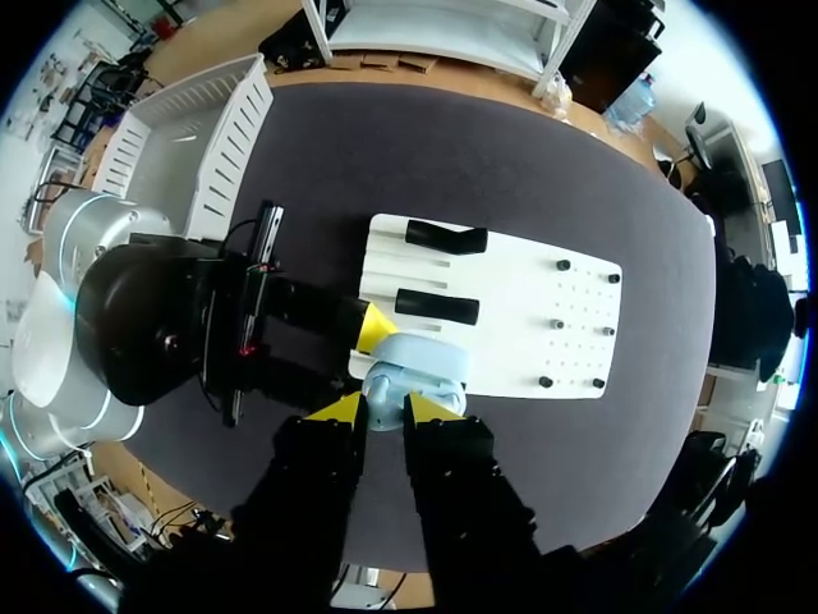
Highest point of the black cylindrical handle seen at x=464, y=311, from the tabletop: 4.5 centimetres.
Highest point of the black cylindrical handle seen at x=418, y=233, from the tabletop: 4.4 centimetres.
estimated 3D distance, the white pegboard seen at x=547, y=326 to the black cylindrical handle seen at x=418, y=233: 15.9 centimetres.
